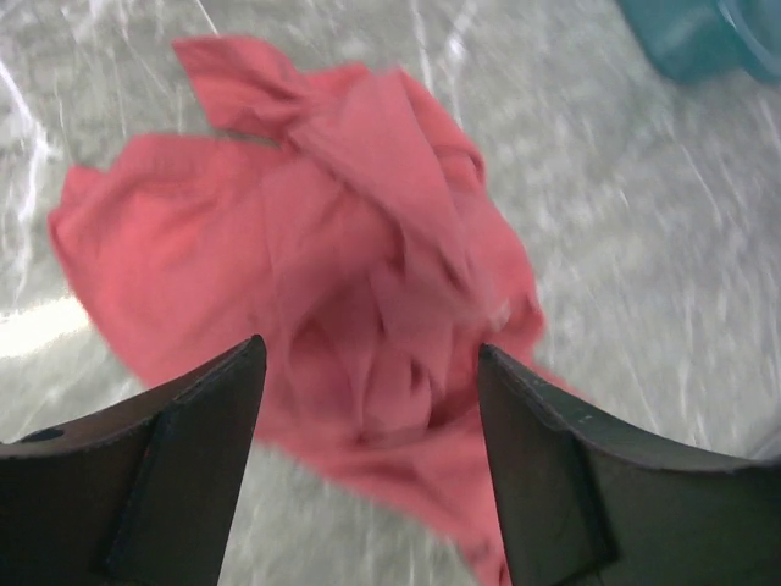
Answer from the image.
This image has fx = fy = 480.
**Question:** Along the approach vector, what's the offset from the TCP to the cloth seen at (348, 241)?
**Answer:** 0.082 m

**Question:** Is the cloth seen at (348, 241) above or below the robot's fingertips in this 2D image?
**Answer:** above

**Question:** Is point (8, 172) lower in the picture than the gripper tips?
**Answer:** no

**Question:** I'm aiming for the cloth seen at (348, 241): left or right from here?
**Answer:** left

